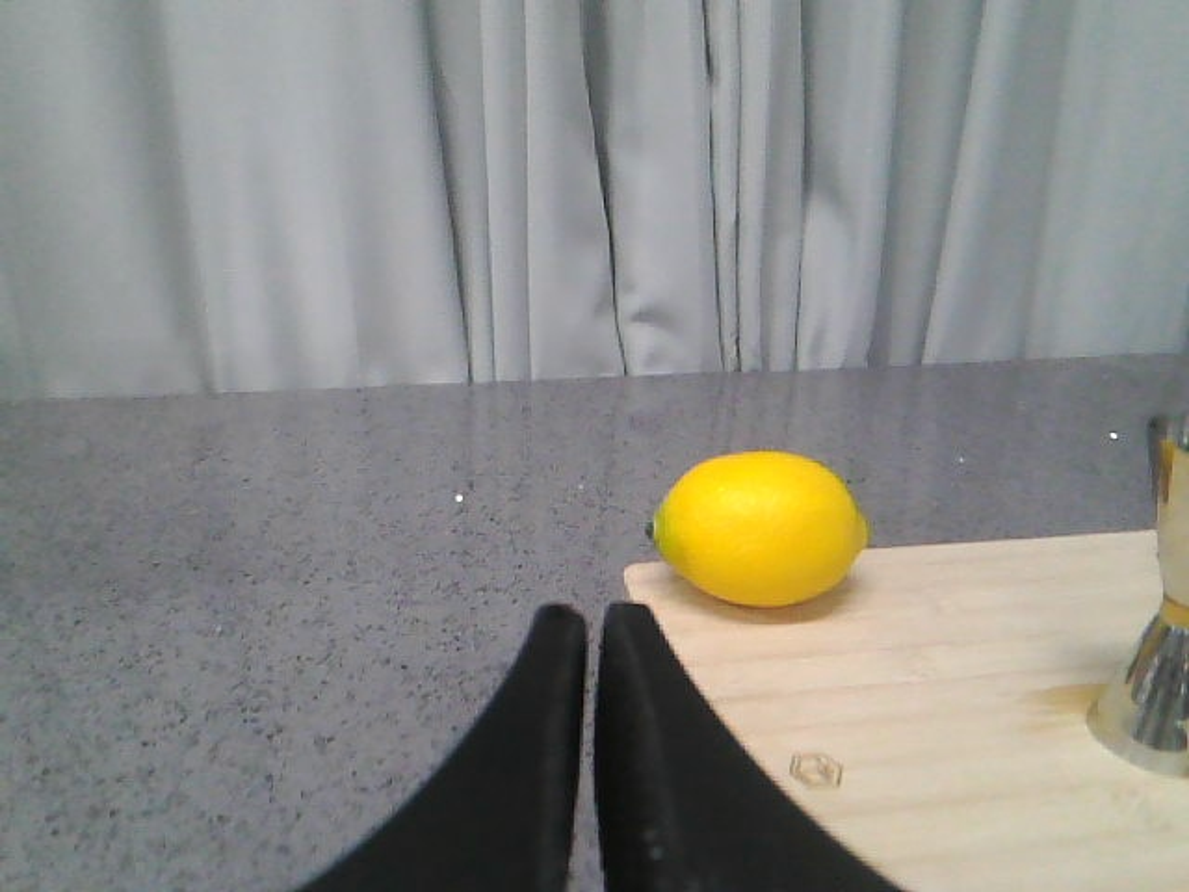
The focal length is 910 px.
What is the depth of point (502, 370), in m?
0.720
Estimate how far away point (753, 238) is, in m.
0.702
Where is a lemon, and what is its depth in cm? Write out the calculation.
Location: (762, 528)
Edge pixels: (651, 529), (866, 529)
Span in the image = 866 - 651 = 215 px
True span ≈ 9.0 cm
Distance = focal length × true span / span in the image = 910 × 9.0 / 215 = 38.1 cm
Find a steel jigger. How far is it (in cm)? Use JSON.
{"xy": [1137, 716], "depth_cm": 31.5}
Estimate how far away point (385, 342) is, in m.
0.697
